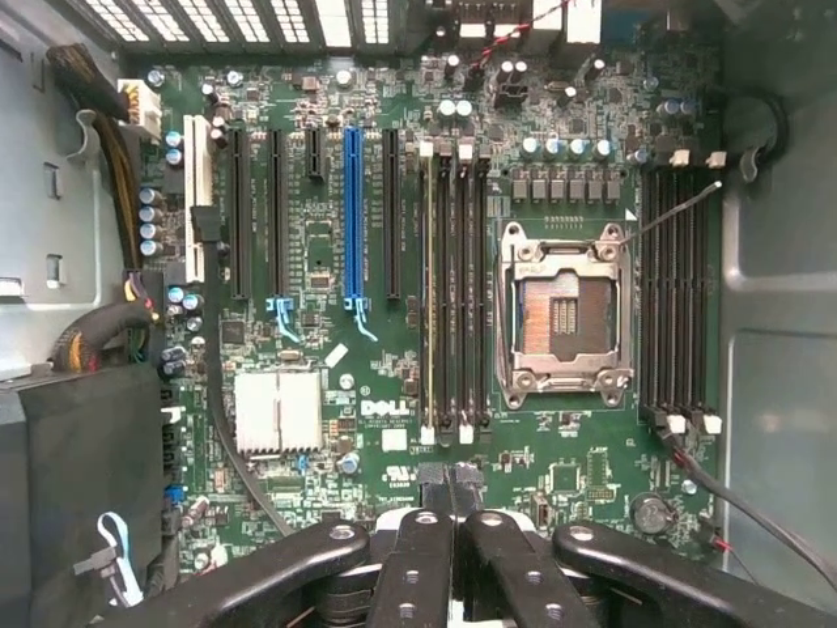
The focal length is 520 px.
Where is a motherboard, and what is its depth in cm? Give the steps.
Pixel: (440, 304)
Endpoints: (166, 315), (716, 295)
Span in pixels = sqrt((716 - 166)^2 + (315 - 295)^2) = 550 px
Real span ≈ 30.6 cm
Depth = focal length * real span / span in pixels = 520 * 30.6 / 550 = 28.9 cm
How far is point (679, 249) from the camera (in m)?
0.288
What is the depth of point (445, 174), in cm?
27.9
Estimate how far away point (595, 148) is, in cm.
28.3
